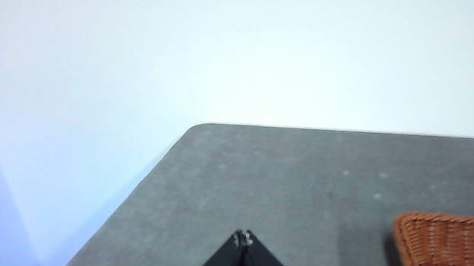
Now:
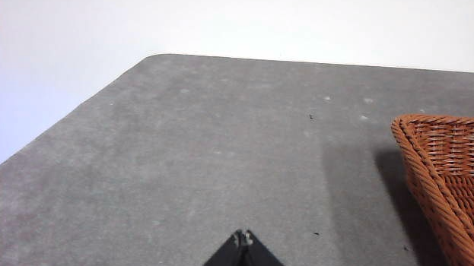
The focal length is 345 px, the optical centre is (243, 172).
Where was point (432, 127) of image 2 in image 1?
[430, 224]
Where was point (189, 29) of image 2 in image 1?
[226, 104]
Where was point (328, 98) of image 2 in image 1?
[346, 173]
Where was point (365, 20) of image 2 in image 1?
[382, 94]
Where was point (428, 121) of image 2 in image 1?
[426, 219]
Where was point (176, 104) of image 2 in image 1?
[215, 182]
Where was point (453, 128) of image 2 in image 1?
[447, 225]
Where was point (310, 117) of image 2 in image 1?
[330, 195]
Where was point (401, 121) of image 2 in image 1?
[401, 220]
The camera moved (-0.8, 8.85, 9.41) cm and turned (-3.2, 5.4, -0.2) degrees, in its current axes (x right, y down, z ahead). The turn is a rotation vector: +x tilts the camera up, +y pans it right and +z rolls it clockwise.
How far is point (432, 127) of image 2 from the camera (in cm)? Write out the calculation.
In image 1: (430, 224)
Lens distortion: small
Corrected for the turn = (430, 224) rotated by (3.2, -5.4, 0.2) degrees = (389, 203)
Parallax in y = 203 − 127 = 76 px
Pixels from centre = 203 − 172 = 31 px
Depth = (focal length × move down − pixels from centre × move ahead) ÷ parallax = (345 × 8.85 − 31 × 9.41) ÷ 76 = (3053.25 − 291.71) ÷ 76 = 2761.54 ÷ 76 = 36.3 cm
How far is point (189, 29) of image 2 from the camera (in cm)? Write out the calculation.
In image 1: (226, 104)
Lens distortion: small
Corrected for the turn = (226, 104) rotated by (3.2, -5.4, 0.2) degrees = (193, 83)
Parallax in y = 83 − 29 = 54 px
Pixels from centre = 83 − 172 = -89 px
Depth = (focal length × move down − pixels from centre × move ahead) ÷ parallax = (345 × 8.85 − (-89) × 9.41) ÷ 54 = (3053.25 − (-837.49)) ÷ 54 = 3890.74 ÷ 54 = 72.1 cm
